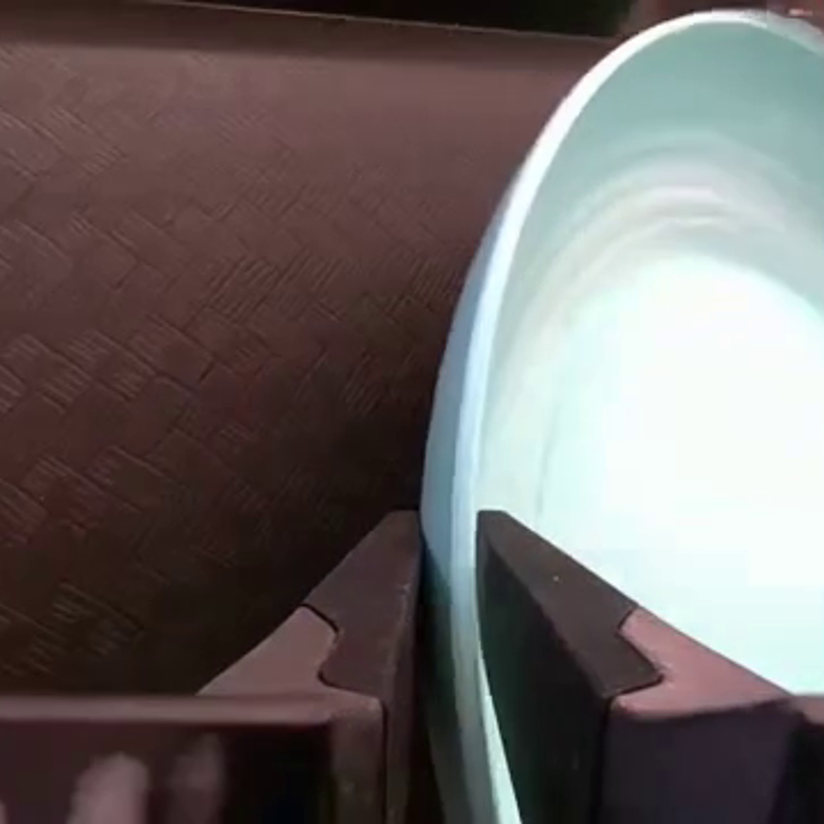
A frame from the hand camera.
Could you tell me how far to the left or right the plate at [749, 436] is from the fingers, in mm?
78 right

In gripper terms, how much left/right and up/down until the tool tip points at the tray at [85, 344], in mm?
69 left and 20 up

